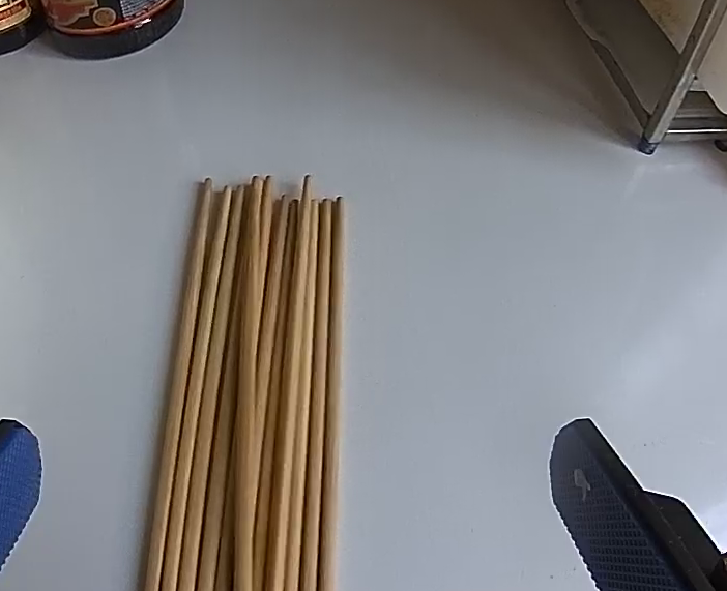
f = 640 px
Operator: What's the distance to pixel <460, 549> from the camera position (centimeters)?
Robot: Around 25.3 centimeters.
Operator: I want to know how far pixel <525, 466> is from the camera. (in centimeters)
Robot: Around 27.3 centimeters.
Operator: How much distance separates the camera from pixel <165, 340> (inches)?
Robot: Around 11.4 inches.
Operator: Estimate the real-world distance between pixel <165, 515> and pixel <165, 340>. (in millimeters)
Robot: Around 85 millimeters.
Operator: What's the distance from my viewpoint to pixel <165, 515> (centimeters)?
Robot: Around 24.4 centimeters.
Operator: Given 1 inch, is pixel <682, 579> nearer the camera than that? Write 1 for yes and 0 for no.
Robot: 0
